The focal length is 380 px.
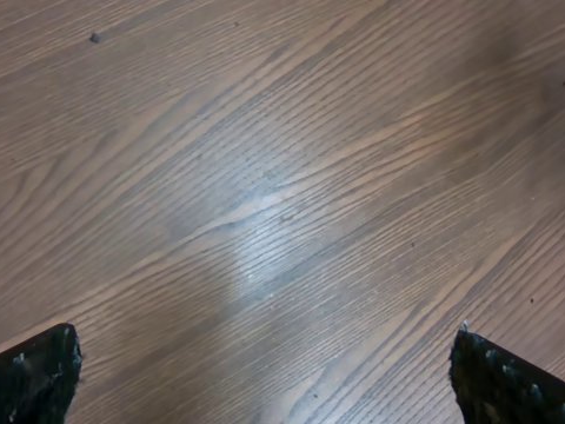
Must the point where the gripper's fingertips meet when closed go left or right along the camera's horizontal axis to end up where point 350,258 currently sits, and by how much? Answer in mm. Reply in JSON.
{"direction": "right", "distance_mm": 67}

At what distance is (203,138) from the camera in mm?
358

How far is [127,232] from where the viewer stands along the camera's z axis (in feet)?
1.101

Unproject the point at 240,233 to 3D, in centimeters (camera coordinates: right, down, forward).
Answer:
(-3.8, 2.0, 35.1)

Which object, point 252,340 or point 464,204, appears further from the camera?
point 464,204

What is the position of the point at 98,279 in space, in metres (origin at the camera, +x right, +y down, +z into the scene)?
(-0.160, 0.059, 0.326)

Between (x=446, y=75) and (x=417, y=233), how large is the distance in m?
0.173

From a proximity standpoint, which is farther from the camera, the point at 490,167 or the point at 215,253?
the point at 490,167

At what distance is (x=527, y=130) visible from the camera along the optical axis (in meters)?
0.412

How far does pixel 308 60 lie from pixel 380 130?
3.96 inches

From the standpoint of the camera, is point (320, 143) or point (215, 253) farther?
point (320, 143)

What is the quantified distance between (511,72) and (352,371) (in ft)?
1.171

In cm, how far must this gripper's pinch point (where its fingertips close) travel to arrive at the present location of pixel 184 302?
25.7

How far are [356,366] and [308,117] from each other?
23.9 cm

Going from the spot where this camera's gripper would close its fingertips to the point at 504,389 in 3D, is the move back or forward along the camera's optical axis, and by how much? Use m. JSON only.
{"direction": "back", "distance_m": 0.018}

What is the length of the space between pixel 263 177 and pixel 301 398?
0.202 metres

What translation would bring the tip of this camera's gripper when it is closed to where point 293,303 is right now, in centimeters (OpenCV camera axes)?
(1.4, 4.9, 25.4)

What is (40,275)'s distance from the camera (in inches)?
12.59

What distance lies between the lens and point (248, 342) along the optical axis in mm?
338

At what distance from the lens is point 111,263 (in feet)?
1.081

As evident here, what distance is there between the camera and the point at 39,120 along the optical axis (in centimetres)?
33.8

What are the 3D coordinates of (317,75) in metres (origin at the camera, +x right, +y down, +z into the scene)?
(0.035, -0.136, 0.385)

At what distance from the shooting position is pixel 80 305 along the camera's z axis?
1.053 feet

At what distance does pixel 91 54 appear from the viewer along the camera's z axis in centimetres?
35.4

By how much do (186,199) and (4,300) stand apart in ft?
0.569
